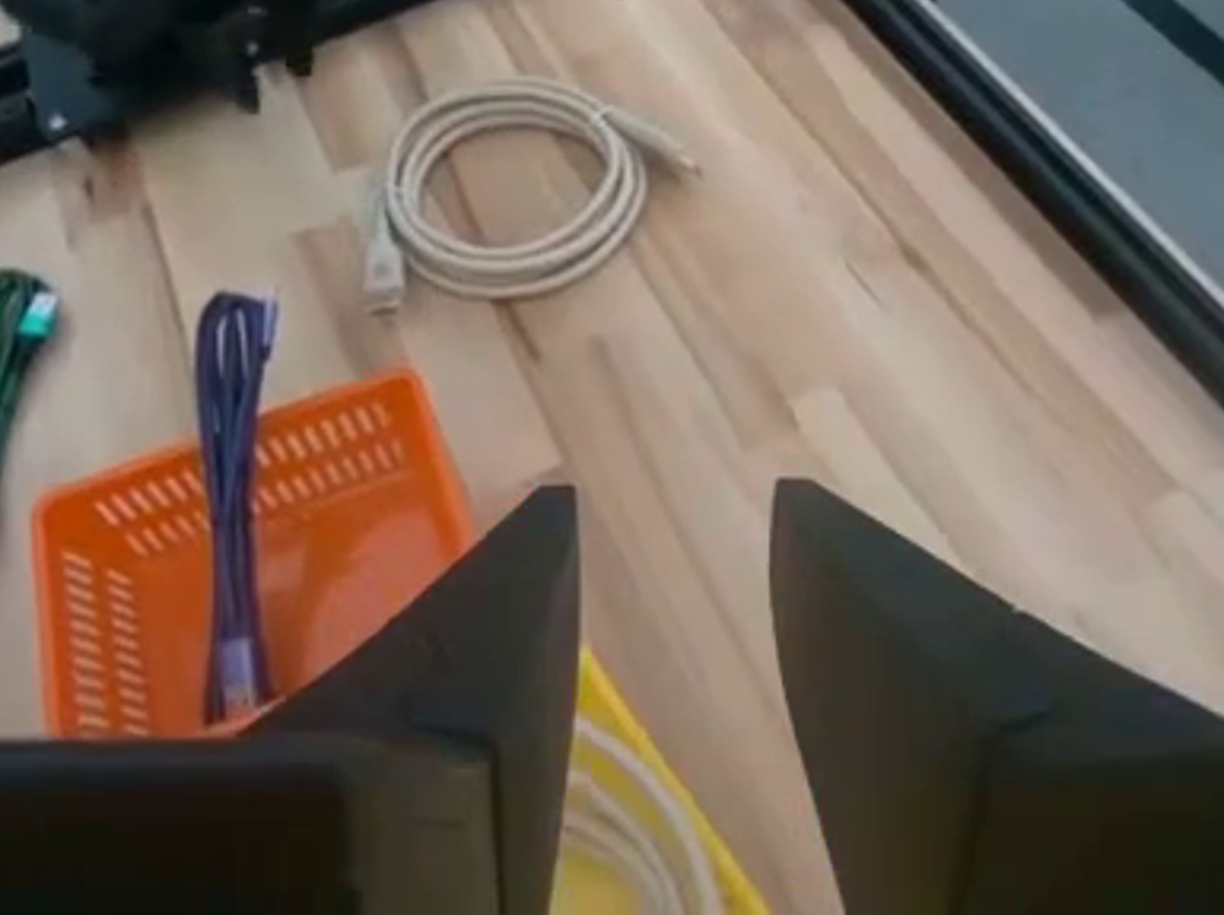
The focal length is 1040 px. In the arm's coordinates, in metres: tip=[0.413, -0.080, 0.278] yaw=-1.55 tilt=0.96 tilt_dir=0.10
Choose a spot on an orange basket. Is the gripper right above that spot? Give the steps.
Orange basket: at (360, 519)
Going straight down, the gripper lands at: (709, 885)
Offset right in the image ~ -0.134 m
Offset up in the image ~ 0.138 m
Image right, in the arm's axes = (cos(yaw), sin(yaw)) = (cos(-1.55), sin(-1.55)) = (0.021, -1.000)
Image up, in the arm's axes = (-sin(yaw), cos(yaw)) = (1.000, 0.021)
Move = offset right * image right + offset up * image up = -0.134 * (0.021, -1.000) + 0.138 * (1.000, 0.021) = (0.135, 0.137) m
New position = tip + move = (0.413, -0.080) + (0.135, 0.137) = (0.548, 0.057) m
Length of the move = sqrt(0.135**2 + 0.137**2) = 0.192 m
Lined up (within 0.02 m)? 0.192 >= 0.02, so no
